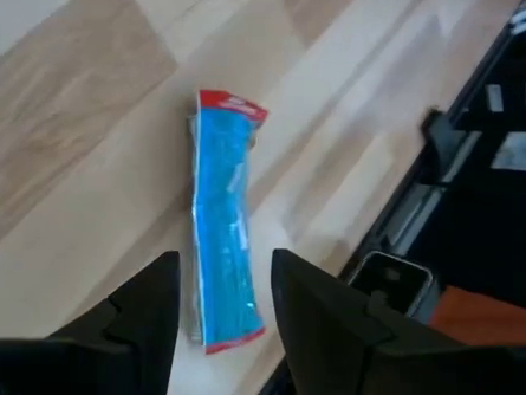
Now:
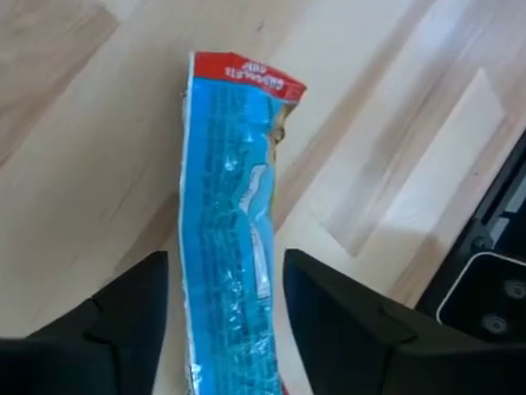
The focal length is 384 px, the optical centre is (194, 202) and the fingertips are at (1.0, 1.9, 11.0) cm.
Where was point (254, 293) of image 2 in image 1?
[239, 247]
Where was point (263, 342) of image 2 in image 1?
[245, 279]
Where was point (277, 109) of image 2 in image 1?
[251, 127]
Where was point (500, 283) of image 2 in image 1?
[384, 270]
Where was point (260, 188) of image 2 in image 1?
[241, 177]
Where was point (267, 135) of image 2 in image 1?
[246, 143]
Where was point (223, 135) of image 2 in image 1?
[221, 144]
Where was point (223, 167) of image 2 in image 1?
[220, 164]
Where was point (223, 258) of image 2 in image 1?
[220, 223]
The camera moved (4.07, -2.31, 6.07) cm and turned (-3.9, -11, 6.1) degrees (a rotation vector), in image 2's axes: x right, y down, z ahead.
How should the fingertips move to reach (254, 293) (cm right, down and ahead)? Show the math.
Match in image 1: (239, 247)
Lens distortion: small
Corrected for the turn = (239, 247) rotated by (3.9, 11, -6.1) degrees = (319, 213)
Parallax in y = 213 - 293 = -80 px
Pixels from centre = 213 - 202 = 11 px
Depth = (focal length * move down - pixels from centre * move ahead) / parallax = (384 * (-2.31) - 11 * 6.07) / (-80) = (-887.04 - 66.77) / (-80) = -953.81 / (-80) = 11.9 cm
Right of the camera = (x - centre x) * depth / focal length = (254 - 194) * 11.9 / 384 = 1.9 cm
Down from the camera = (y - centre y) * depth / focal length = (293 - 202) * 11.9 / 384 = 2.8 cm
Offset = (right, down, depth) - fingertips = (1.9, 2.8, 11.9) - (1.0, 1.9, 11.0) = (0.9, 0.9, 0.9) cm
Between the fingers? maybe
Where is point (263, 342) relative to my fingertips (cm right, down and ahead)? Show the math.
Match in image 1: (245, 279)
Lens distortion: small
Corrected for the turn = (245, 279) rotated by (3.9, 11, -6.1) degrees = (329, 245)
Parallax in y = 245 - 342 = -97 px
Pixels from centre = 245 - 202 = 43 px
Depth = (focal length * move down - pixels from centre * move ahead) / parallax = (384 * (-2.31) - 43 * 6.07) / (-97) = (-887.04 - 261.01) / (-97) = -1148.05 / (-97) = 11.8 cm
Right of the camera = (x - centre x) * depth / focal length = (263 - 194) * 11.8 / 384 = 2.1 cm
Down from the camera = (y - centre y) * depth / focal length = (342 - 202) * 11.8 / 384 = 4.3 cm
Offset = (right, down, depth) - fingertips = (2.1, 4.3, 11.8) - (1.0, 1.9, 11.0) = (1.1, 2.4, 0.8) cm
Between the fingers? no
